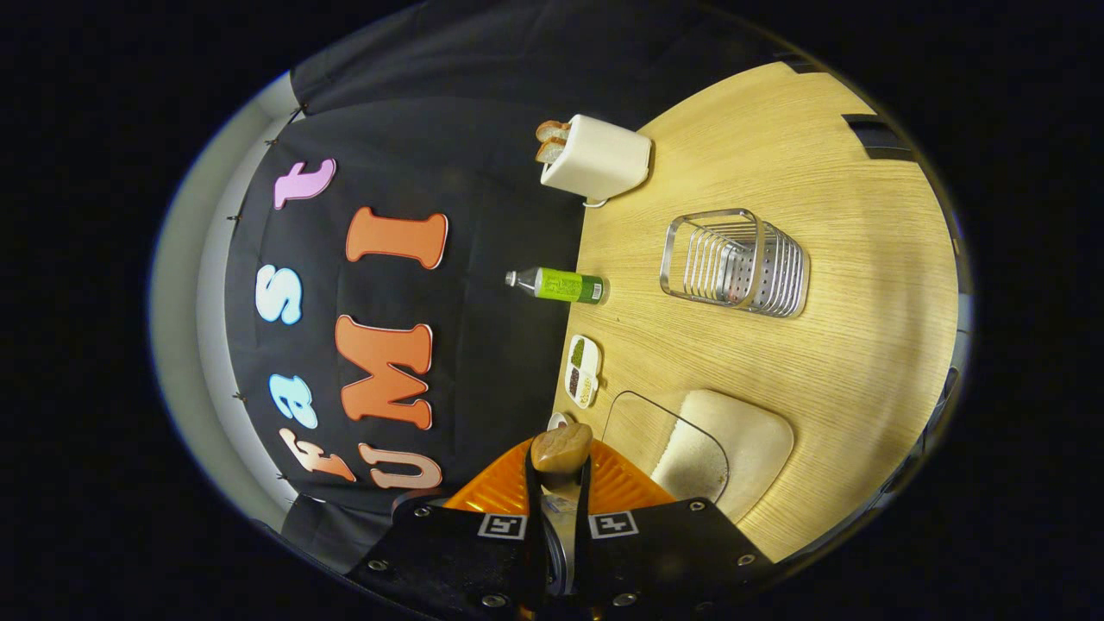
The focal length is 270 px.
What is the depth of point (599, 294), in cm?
57.1
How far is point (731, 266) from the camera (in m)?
0.242
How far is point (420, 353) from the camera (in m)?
0.729
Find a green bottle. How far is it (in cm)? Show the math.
Location: (546, 283)
Edge pixels: (506, 276), (605, 292)
Size in pixels = √((605 − 506)² + (292 − 276)²) = 100 px
True size ≈ 20.7 cm
Distance = focal length × true size / size in pixels = 270 × 20.7 / 100 = 55.9 cm
